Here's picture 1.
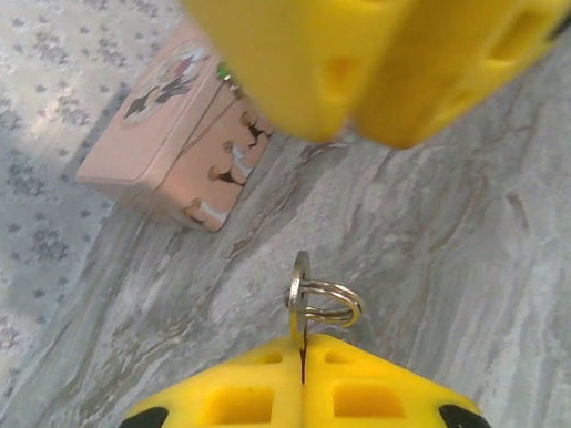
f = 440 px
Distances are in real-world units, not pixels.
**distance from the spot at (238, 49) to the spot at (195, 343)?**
approximately 298 mm

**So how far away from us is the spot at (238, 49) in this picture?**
approximately 60 mm

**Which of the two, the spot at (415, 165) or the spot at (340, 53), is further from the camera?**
the spot at (415, 165)

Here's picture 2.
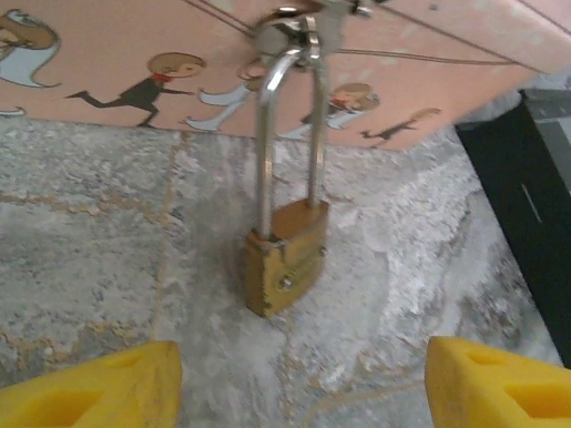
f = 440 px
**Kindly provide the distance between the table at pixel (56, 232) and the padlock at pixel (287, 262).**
approximately 59 mm

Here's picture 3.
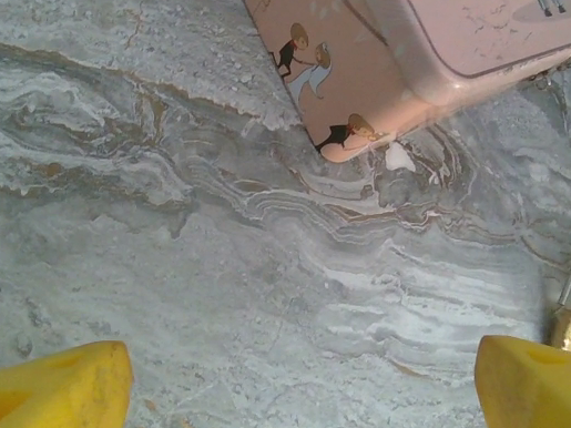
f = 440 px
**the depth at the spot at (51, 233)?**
approximately 158 mm

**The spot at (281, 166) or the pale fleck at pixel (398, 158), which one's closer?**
the spot at (281, 166)

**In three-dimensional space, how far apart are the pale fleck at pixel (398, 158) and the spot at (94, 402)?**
approximately 204 mm

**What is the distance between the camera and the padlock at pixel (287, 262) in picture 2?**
approximately 120 mm

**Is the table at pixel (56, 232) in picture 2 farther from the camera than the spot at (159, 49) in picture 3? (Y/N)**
N

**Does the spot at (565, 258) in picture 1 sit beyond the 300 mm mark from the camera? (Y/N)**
N

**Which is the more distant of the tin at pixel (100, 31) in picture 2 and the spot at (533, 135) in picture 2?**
the spot at (533, 135) in picture 2

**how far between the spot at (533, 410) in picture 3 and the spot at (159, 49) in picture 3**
approximately 191 mm

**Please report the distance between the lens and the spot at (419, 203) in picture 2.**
approximately 204 mm

